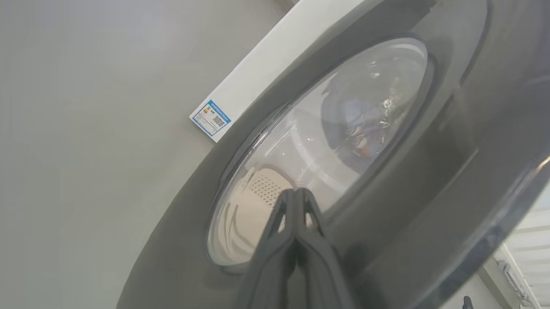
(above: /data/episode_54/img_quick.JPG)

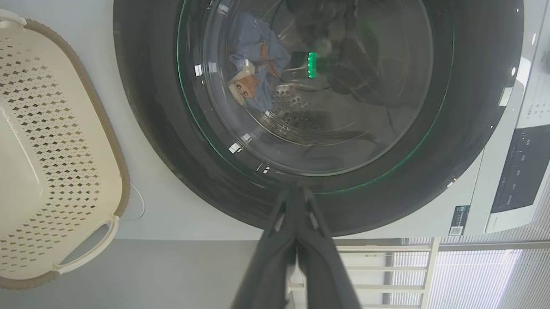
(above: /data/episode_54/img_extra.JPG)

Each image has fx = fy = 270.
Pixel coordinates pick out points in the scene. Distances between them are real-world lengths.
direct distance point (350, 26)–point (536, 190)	40.2 centimeters
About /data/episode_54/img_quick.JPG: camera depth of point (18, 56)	56.8 centimeters
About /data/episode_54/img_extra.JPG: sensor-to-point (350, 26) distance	34.2 centimeters
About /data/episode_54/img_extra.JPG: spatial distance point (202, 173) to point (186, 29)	19.0 centimeters
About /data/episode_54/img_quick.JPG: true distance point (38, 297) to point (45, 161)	24.8 centimeters
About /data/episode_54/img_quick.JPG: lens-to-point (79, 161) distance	58.6 centimeters
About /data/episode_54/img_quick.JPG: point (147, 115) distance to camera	68.8 centimeters
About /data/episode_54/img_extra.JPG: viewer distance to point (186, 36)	34.3 centimeters
